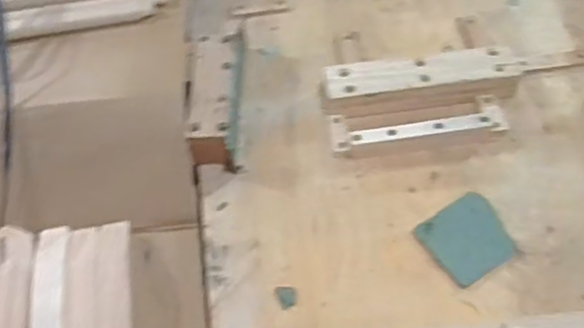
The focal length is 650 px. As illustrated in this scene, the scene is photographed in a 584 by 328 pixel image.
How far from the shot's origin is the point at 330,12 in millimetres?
945

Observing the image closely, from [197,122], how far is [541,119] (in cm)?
44.3

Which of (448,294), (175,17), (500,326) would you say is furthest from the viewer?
(175,17)

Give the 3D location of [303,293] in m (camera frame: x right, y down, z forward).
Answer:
(0.013, 0.143, 0.713)

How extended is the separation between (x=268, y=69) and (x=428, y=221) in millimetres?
308

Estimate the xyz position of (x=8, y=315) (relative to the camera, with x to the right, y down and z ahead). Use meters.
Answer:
(-0.294, 0.157, 0.685)

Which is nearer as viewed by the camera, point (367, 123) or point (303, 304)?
point (303, 304)

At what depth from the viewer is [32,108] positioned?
0.77m

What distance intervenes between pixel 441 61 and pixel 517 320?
0.35 metres

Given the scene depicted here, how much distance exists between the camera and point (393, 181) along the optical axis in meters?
0.79

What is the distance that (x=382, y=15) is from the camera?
939 millimetres

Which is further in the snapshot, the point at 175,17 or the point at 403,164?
the point at 175,17

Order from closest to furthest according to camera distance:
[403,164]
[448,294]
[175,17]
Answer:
[448,294] → [403,164] → [175,17]

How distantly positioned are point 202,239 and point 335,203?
0.531ft

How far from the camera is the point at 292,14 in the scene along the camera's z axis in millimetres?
947

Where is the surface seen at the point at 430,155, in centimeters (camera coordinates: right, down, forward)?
(17.4, -1.1, 80.7)

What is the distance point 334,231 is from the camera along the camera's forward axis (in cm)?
75.4

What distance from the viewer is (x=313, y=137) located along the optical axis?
2.708 ft

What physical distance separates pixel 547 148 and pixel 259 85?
38.4 centimetres

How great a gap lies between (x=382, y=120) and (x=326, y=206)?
0.14 metres

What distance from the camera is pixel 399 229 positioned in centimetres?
75.3

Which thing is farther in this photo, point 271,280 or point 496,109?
point 496,109

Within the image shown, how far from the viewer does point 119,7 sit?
0.88 m
